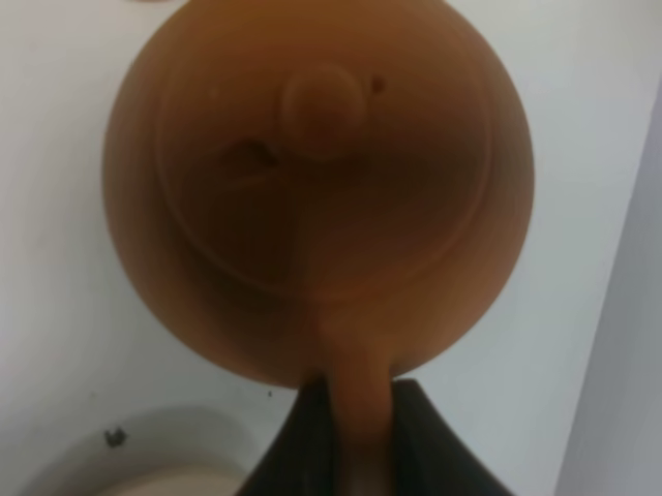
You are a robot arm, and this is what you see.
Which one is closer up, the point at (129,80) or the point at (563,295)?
The point at (129,80)
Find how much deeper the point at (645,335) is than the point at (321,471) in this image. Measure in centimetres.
35.7 centimetres
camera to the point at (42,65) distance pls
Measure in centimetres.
15.6 centimetres
